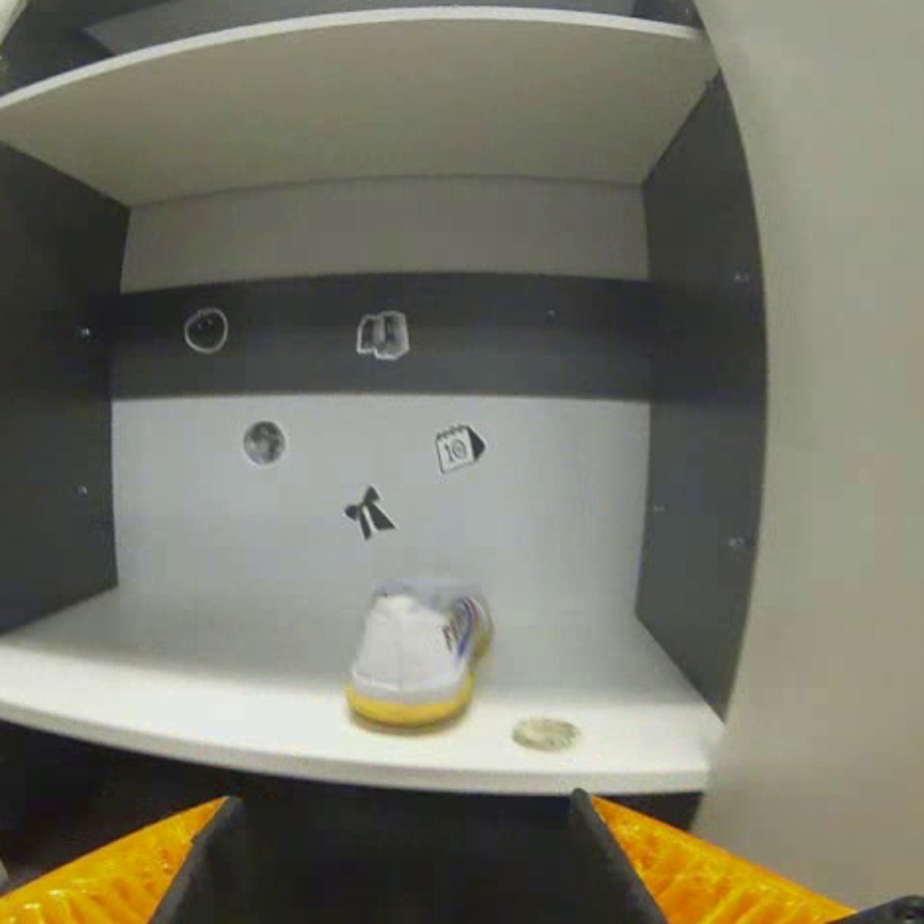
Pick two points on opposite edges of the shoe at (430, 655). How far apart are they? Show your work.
Real size ~ 5.6 cm
Edge pixels: (362, 637), (470, 667)
Apparent size = sqrt((470 - 362)**2 + (667 - 637)**2) = 112 px
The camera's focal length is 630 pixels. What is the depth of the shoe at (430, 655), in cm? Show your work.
Distance from the camera = focal length * real size / apparent size = 630 * 5.6 / 112 = 31.5 cm
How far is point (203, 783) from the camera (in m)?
0.497
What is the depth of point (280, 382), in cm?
52.4
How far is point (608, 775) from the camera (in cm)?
24.0
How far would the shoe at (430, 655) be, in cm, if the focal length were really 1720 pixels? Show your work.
Distance from the camera = focal length * real size / apparent size = 1720 * 5.6 / 112 = 86.0 cm
